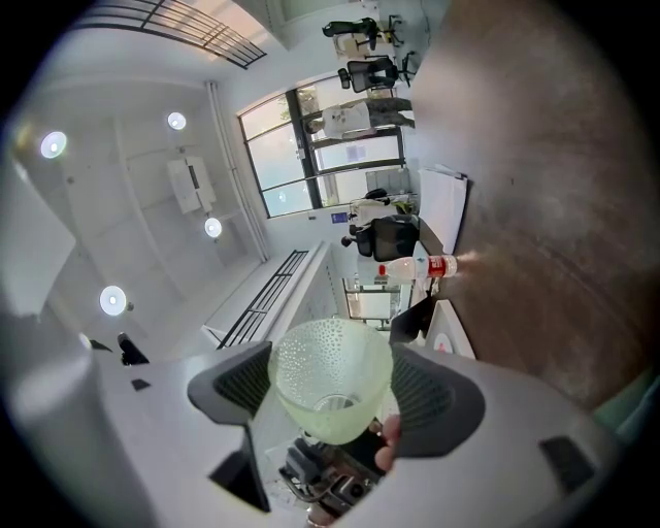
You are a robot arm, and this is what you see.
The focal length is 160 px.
Input: From where this photo was taken, how far away is the spot at pixel x=476, y=282, in meters?
Output: 0.27 m
Input: From the viewpoint of this shot, is the spot at pixel x=240, y=332 under 4 m away?
Output: yes
Input: What's the depth of the spot at pixel x=361, y=288 in this frame, in meters?
Output: 5.12 m
Input: Depth estimate for the spot at pixel x=429, y=275, please. [meters]
Output: 0.39 m
